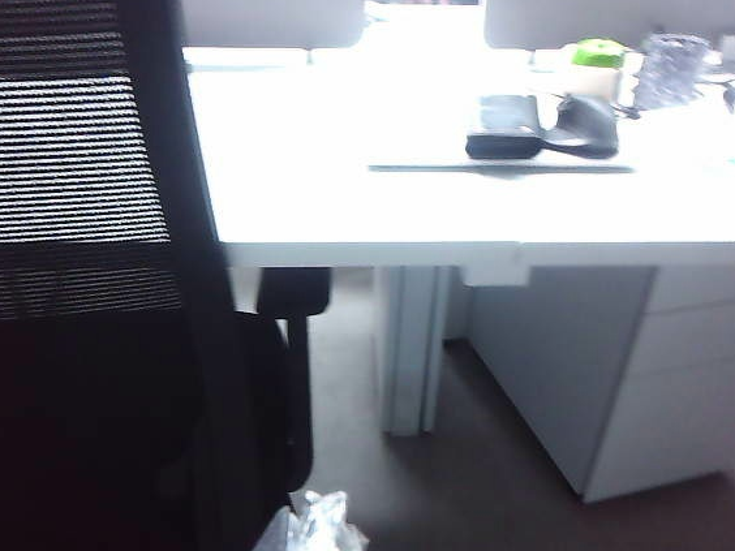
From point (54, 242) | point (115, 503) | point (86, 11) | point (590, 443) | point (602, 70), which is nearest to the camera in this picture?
point (86, 11)

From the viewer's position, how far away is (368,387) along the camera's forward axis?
5.161 ft

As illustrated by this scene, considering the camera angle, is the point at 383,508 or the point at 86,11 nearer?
the point at 86,11

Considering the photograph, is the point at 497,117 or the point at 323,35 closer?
the point at 497,117

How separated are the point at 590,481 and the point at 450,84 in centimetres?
84.6

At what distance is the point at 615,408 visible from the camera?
3.734 feet

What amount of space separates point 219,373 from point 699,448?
3.754 feet

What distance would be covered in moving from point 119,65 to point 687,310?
100.8 cm

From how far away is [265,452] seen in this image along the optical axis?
658 millimetres

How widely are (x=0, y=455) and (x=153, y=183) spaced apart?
1.130 feet

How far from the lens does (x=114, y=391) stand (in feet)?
1.736

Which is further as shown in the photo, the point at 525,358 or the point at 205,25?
the point at 525,358

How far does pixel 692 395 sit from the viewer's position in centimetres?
116.3

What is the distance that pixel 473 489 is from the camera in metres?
1.305

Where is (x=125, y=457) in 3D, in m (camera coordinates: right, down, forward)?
(-0.236, 0.178, 0.576)

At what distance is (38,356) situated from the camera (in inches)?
19.50

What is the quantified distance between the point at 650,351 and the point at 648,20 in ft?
2.015

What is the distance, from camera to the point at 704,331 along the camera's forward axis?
3.551 ft

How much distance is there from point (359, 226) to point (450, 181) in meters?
0.146

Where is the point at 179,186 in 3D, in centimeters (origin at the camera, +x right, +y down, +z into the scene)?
(-12.9, -6.1, 40.4)

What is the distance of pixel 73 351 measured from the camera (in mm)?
497

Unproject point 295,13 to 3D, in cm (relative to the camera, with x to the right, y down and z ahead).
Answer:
(-13.3, -48.3, 109.8)

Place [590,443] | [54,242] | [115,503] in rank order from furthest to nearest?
[590,443] > [115,503] > [54,242]
